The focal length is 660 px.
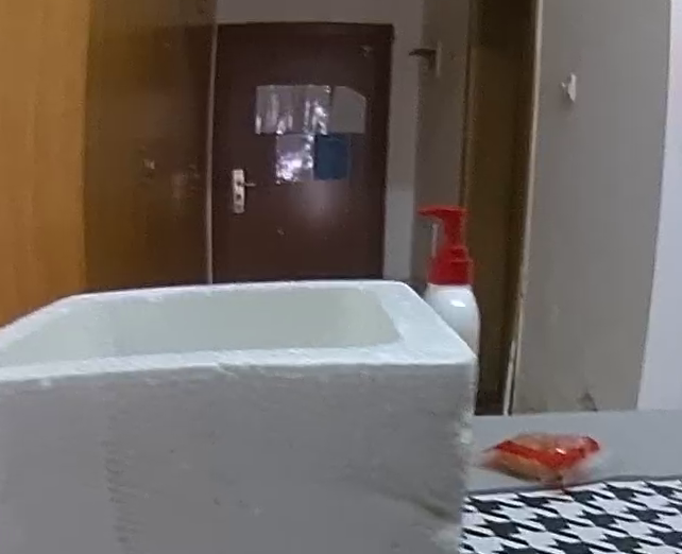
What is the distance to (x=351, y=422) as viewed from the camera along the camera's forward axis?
174 mm

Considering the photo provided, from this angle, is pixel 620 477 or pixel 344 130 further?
pixel 344 130

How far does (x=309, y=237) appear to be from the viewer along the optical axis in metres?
3.971

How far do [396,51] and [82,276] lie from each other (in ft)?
9.793

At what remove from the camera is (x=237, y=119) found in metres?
3.848

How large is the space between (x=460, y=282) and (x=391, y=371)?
27.0cm

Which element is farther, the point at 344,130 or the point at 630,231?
the point at 344,130

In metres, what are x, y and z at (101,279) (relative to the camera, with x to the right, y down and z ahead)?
(-0.575, -0.023, 1.518)

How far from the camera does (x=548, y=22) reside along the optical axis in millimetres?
2042

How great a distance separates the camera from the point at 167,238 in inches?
98.35

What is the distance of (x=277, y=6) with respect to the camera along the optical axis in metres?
3.801

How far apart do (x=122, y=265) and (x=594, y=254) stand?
1277mm

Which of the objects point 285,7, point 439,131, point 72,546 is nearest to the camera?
point 72,546

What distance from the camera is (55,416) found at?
16.9 centimetres

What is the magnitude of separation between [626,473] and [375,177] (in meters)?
3.589

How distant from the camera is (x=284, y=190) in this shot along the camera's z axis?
392.3 centimetres

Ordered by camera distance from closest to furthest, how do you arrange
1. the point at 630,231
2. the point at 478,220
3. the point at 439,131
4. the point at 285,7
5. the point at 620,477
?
the point at 620,477, the point at 630,231, the point at 478,220, the point at 439,131, the point at 285,7

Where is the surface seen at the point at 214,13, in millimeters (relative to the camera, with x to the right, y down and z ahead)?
(-774, -1613, 3649)

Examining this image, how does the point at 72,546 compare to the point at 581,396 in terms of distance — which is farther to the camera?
the point at 581,396

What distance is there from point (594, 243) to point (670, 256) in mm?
327

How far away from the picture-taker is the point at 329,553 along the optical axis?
7.03 inches

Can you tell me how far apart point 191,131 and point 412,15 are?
5.345 feet

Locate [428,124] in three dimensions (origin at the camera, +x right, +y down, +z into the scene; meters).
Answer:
(0.463, -0.884, 3.654)
